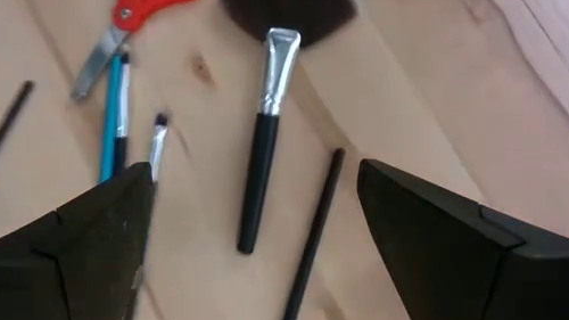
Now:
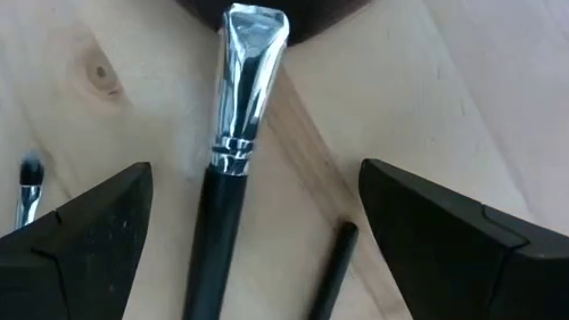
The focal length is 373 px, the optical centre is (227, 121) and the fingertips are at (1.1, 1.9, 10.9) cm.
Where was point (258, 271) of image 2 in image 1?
[285, 178]
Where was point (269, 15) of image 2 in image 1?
[290, 33]
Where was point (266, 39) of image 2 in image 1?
[289, 45]
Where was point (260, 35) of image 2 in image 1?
[285, 43]
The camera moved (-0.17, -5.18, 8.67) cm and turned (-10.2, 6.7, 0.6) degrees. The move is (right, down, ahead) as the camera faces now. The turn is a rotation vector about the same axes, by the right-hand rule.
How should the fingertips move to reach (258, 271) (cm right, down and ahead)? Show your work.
Match in image 1: (285, 178)
Lens distortion: small
Without the rotation = (285, 178) rotated by (10.2, -6.7, -0.6) degrees = (241, 110)
Disparity in y = 110 − 271 = -161 px
Pixels from centre = 110 − 121 = -11 px
Depth = (focal length × move down − pixels from centre × move ahead) / disparity = (373 × (-5.18) − (-11) × 8.67) / (-161) = (-1932.14 − (-95.37)) / (-161) = -1836.77 / (-161) = 11.4 cm
Right of the camera = (x − centre x) × depth / focal length = (258 − 227) × 11.4 / 373 = 0.9 cm
Down from the camera = (y − centre y) × depth / focal length = (271 − 121) × 11.4 / 373 = 4.6 cm
Offset = (right, down, depth) − fingertips = (0.9, 4.6, 11.4) − (1.1, 1.9, 10.9) = (-0.2, 2.7, 0.5) cm
Between the fingers? no
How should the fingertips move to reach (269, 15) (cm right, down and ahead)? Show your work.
Match in image 1: (290, 33)
Lens distortion: small
Without the rotation = (290, 33) rotated by (10.2, -6.7, -0.6) degrees = (247, -40)
Disparity in y = -40 − 15 = -55 px
Pixels from centre = -40 − 121 = -161 px
Depth = (focal length × move down − pixels from centre × move ahead) / disparity = (373 × (-5.18) − (-161) × 8.67) / (-55) = (-1932.14 − (-1395.87)) / (-55) = -536.27 / (-55) = 9.8 cm
Right of the camera = (x − centre x) × depth / focal length = (269 − 227) × 9.8 / 373 = 1.1 cm
Down from the camera = (y − centre y) × depth / focal length = (15 − 121) × 9.8 / 373 = -2.8 cm
Offset = (right, down, depth) − fingertips = (1.1, -2.8, 9.8) − (1.1, 1.9, 10.9) = (0.0, -4.7, -1.1) cm
Between the fingers? no
